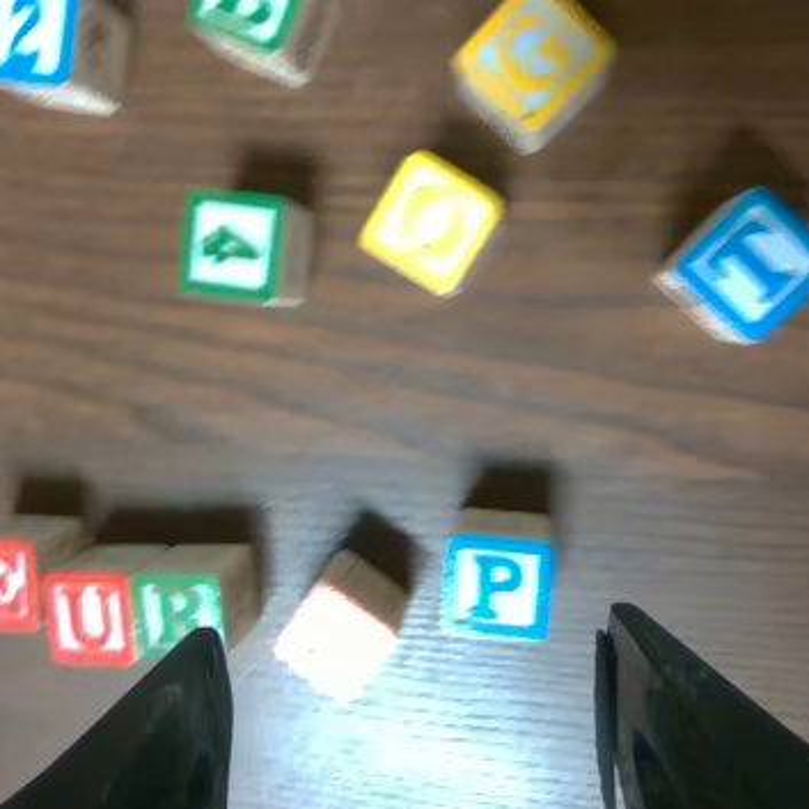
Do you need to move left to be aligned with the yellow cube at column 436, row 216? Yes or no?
No

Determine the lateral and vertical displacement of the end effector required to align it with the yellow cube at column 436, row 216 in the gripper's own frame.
Right by 1.0 cm / up by 3.4 cm

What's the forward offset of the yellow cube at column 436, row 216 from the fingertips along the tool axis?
13.7 cm

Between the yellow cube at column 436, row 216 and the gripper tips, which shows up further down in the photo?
The gripper tips

